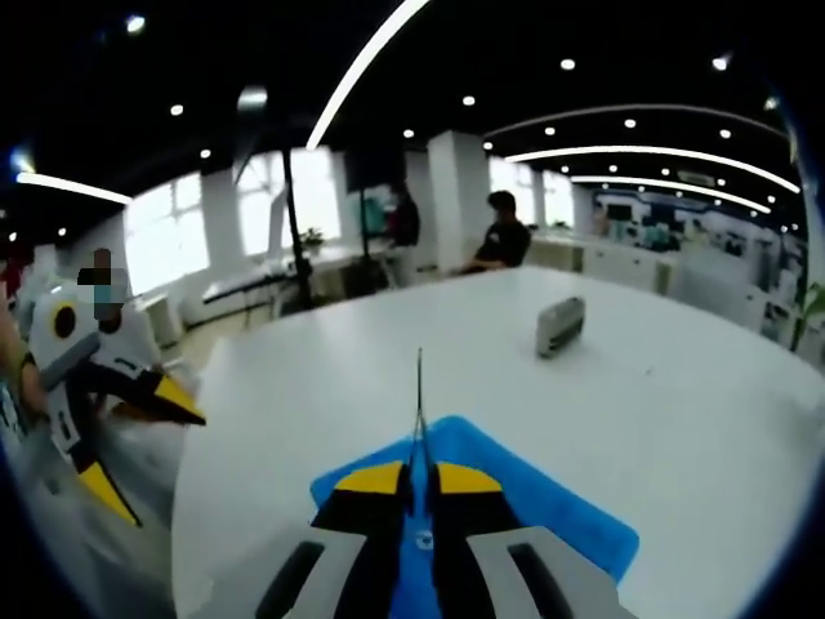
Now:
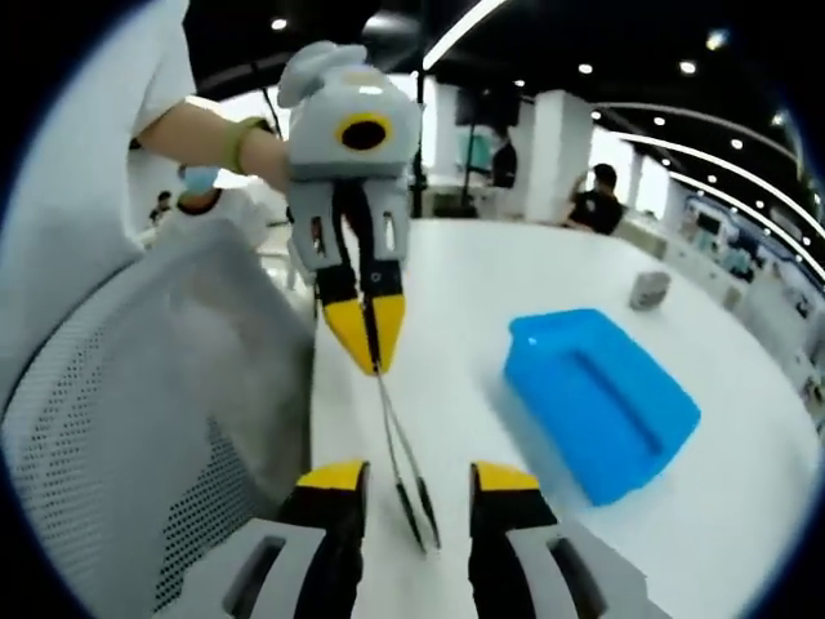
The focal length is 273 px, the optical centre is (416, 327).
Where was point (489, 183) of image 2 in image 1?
[390, 244]
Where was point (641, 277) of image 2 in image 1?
[543, 318]
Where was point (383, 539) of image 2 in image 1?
out of view
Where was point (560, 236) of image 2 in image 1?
[455, 288]
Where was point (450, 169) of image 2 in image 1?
[355, 238]
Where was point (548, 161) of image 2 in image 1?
[449, 205]
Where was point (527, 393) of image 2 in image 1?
hidden
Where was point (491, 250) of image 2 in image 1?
[367, 336]
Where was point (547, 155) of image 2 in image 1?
[446, 199]
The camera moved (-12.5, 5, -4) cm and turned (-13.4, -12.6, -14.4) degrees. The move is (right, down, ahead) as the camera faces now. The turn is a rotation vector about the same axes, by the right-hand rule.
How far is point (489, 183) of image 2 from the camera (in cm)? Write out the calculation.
In image 1: (390, 244)
Lens distortion: too large to triangulate
Depth by eye ≈ 203.8 cm
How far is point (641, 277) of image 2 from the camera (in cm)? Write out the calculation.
In image 1: (543, 318)
Lens distortion: too large to triangulate
Depth by eye ≈ 34.6 cm
